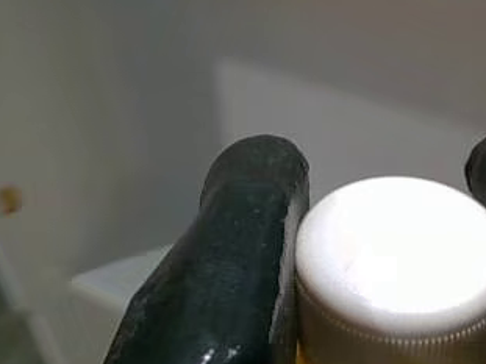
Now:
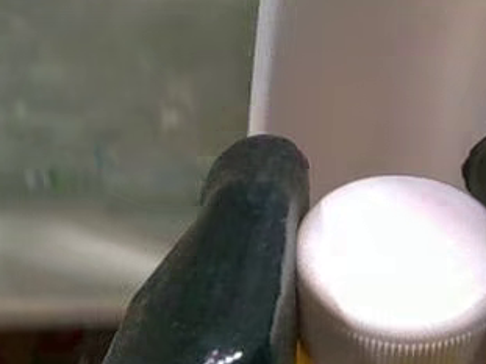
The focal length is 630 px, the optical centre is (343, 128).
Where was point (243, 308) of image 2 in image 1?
on the gripper
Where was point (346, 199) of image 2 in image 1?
on the gripper
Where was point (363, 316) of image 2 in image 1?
moved
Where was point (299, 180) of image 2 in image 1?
on the gripper
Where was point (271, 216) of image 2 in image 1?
on the gripper
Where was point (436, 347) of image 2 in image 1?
moved
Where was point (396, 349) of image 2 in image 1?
moved
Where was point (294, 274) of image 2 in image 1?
on the gripper
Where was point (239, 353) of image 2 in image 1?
on the gripper
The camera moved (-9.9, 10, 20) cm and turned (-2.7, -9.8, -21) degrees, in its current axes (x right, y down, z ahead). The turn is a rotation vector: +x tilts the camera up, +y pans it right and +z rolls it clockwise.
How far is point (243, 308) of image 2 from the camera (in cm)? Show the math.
Match in image 1: it moves with the camera, so can't triangulate
Depth by eye ≈ 6.0 cm
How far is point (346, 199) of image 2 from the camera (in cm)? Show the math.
Match in image 1: it moves with the camera, so can't triangulate
Depth by eye ≈ 8.3 cm
